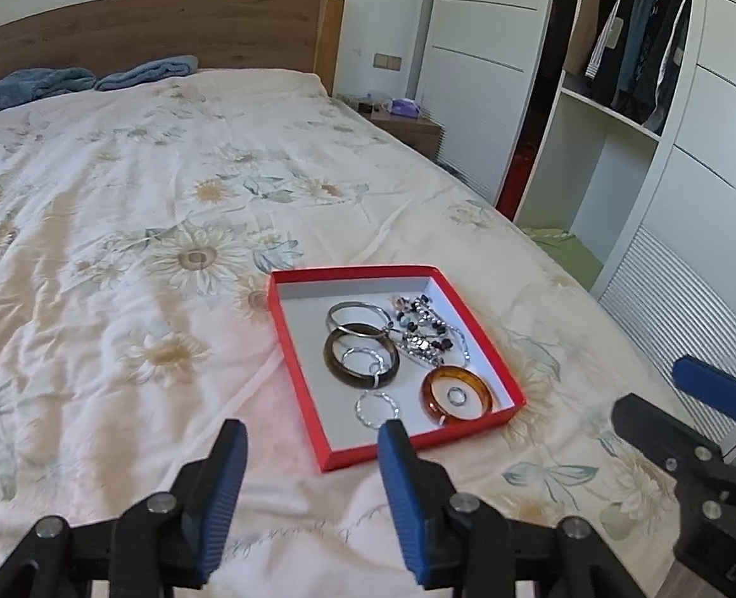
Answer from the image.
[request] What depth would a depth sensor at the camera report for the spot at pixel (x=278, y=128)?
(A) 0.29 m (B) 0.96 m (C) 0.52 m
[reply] B
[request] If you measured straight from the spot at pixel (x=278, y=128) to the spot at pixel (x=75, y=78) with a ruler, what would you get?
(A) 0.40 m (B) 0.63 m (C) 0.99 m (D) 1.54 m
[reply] C
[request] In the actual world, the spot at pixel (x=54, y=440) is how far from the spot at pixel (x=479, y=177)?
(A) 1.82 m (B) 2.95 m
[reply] A
